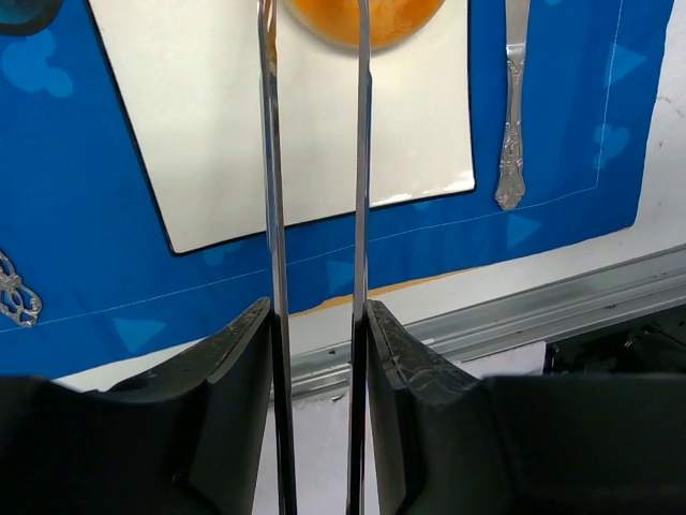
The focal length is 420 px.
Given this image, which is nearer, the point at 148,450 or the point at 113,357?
the point at 148,450

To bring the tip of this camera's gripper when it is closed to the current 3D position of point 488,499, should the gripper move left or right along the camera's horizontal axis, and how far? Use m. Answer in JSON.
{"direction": "right", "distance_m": 0.020}

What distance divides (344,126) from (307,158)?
0.032 meters

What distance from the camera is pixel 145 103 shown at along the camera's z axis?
239 mm

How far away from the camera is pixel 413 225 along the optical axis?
0.324 metres

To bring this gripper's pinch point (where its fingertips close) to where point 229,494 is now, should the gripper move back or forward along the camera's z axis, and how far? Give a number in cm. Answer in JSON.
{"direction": "back", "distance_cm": 6.2}

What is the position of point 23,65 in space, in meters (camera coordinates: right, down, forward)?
(-0.171, -0.107, 0.228)

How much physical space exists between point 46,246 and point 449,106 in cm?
28.0

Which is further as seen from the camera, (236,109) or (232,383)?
(236,109)

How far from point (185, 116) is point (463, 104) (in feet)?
0.589

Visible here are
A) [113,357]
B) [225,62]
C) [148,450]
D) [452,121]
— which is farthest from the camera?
[113,357]

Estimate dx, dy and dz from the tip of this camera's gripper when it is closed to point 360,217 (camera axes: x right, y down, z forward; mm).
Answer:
(24, -48, 149)

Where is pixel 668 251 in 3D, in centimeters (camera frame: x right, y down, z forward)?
(32.1, -1.0, 40.1)

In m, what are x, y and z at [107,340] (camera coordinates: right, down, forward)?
(-0.166, 0.058, 0.305)

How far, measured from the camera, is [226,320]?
31.9cm

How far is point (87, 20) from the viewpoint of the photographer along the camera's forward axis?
224 mm

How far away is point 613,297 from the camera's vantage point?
409 millimetres

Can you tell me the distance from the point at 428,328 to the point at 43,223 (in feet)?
0.989

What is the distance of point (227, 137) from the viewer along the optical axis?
0.847 ft

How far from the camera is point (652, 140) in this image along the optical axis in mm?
343

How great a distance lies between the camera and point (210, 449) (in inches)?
2.94

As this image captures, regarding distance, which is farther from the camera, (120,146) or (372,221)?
(372,221)

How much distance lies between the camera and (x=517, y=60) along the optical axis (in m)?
0.289

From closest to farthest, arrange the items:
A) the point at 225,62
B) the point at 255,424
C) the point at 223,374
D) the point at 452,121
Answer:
the point at 223,374 → the point at 255,424 → the point at 225,62 → the point at 452,121

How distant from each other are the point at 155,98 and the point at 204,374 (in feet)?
0.690

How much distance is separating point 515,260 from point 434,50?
7.43 inches

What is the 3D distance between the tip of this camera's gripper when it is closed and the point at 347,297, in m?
0.190
